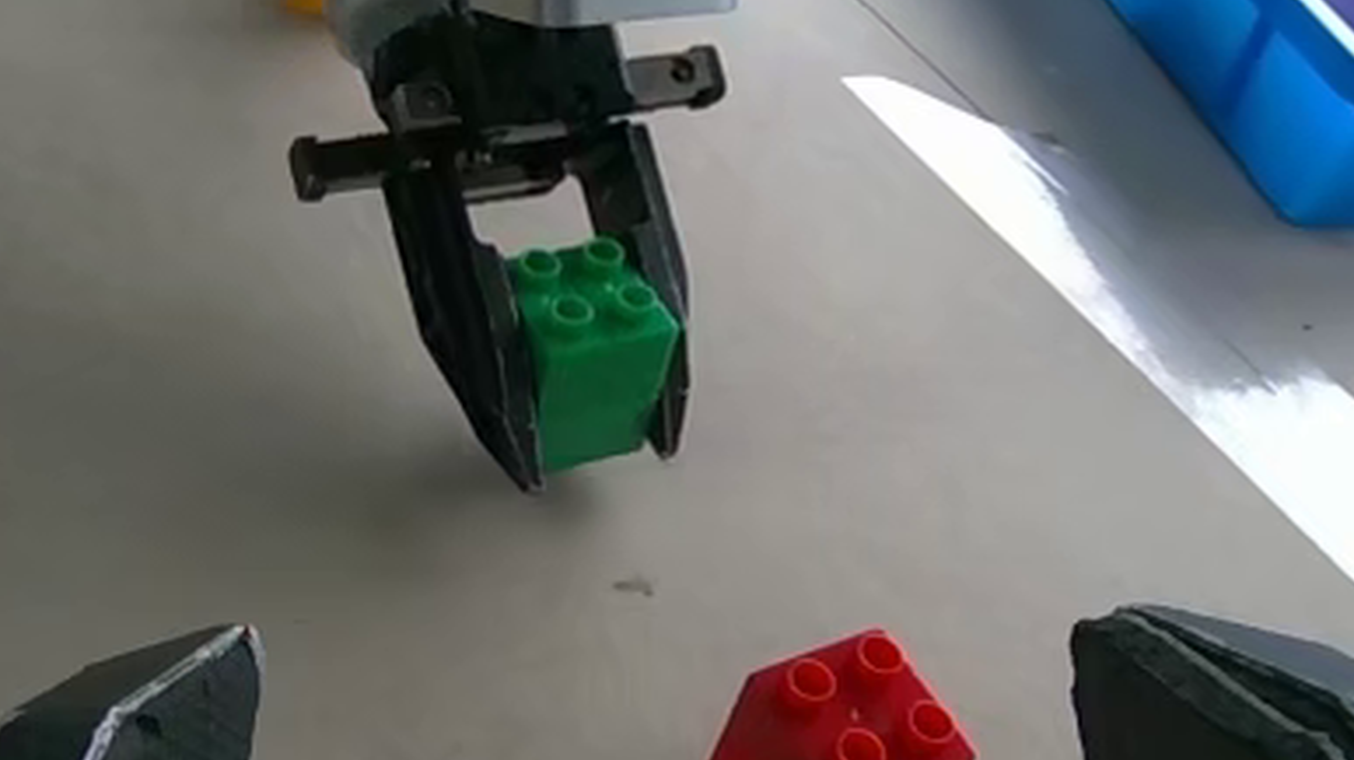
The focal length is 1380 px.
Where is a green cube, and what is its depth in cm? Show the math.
Position in the image: (600, 327)
Edges: (585, 245), (620, 452)
Size in pixels = √((620 - 585)² + (452 - 245)²) = 210 px
True size ≈ 4.4 cm
Distance from the camera = focal length · true size / size in pixels = 1380 · 4.4 / 210 = 28.9 cm
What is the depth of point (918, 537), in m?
0.330
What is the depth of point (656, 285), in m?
0.294
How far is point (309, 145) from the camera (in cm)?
27.7
